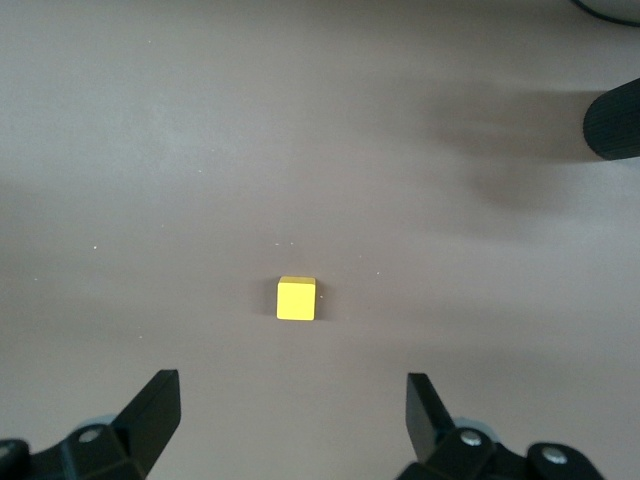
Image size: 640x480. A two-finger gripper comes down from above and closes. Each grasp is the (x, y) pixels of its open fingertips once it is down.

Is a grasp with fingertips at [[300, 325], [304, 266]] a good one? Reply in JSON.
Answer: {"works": true}

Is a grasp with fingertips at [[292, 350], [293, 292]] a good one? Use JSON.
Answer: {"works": false, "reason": "finger_hits_object"}

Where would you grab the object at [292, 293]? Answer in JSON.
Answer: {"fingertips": [[273, 295], [323, 296]]}

